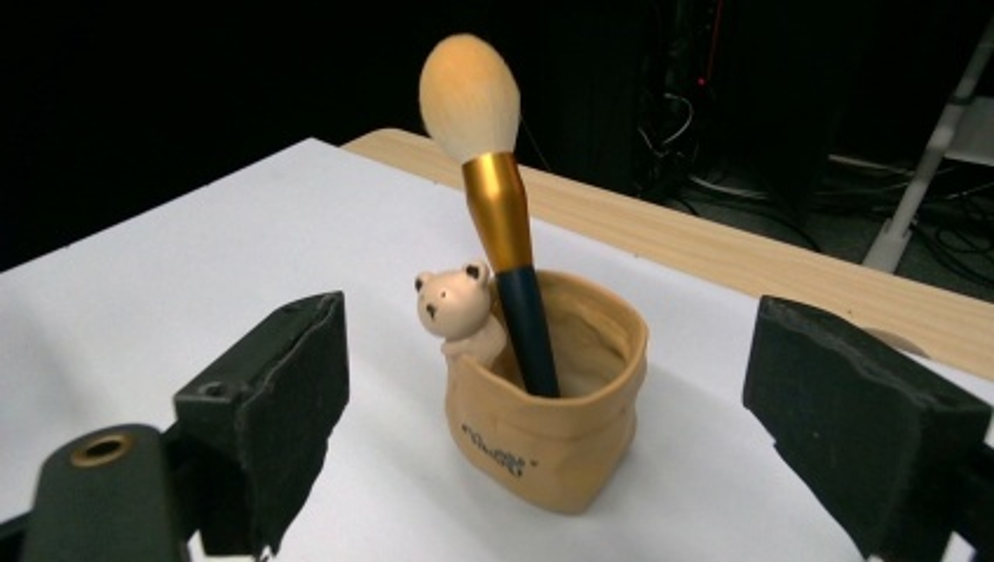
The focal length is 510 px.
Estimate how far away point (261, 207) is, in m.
0.460
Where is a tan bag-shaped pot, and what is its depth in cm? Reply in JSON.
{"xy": [547, 443], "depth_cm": 18.2}
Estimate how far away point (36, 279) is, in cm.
40.3
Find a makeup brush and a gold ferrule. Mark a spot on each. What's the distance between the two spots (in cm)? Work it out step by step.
Makeup brush: at (470, 99), depth ≈ 19.8 cm
Gold ferrule: at (495, 186), depth ≈ 20.1 cm
Gap across the image ≈ 3.5 cm
Depth gap = 20.1 - 19.8 = 0.3 cm
Total distance = √(gap across the image² + depth gap²) = √(3.5² + 0.3²) = 3.5 cm
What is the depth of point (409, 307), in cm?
33.1
